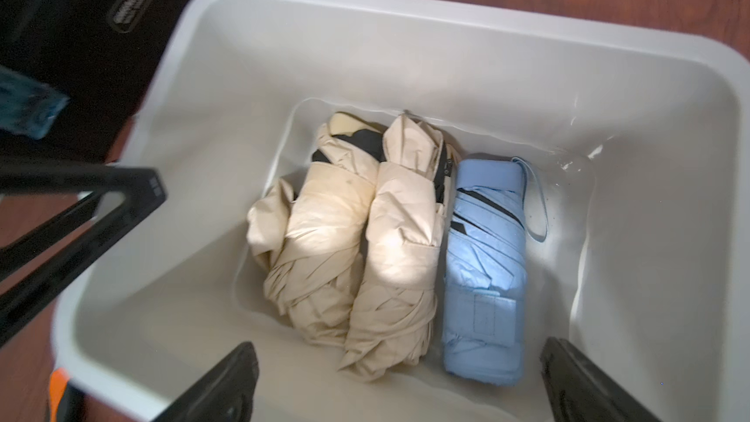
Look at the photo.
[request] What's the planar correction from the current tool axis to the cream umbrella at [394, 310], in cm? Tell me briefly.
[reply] Move 1.0 cm to the left and 7.2 cm down.
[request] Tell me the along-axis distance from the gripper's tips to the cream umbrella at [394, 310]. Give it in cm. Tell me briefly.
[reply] Approx. 8.7 cm.
